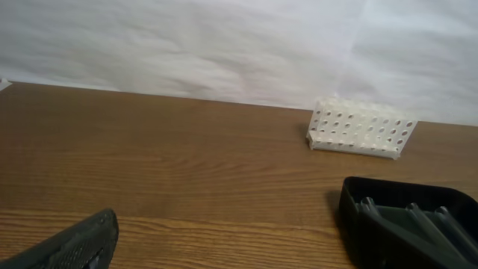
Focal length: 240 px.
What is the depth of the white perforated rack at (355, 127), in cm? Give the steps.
Actual span ≈ 19.5 cm
Endpoints: (310, 122), (410, 133)
Span in the image = √((410 − 310)² + (133 − 122)²) = 101 px
Distance = focal length × actual span ÷ span in the image = 240 × 19.5 ÷ 101 = 46.3 cm
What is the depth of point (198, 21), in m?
0.538
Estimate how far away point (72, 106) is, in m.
0.525
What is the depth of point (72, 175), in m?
0.351
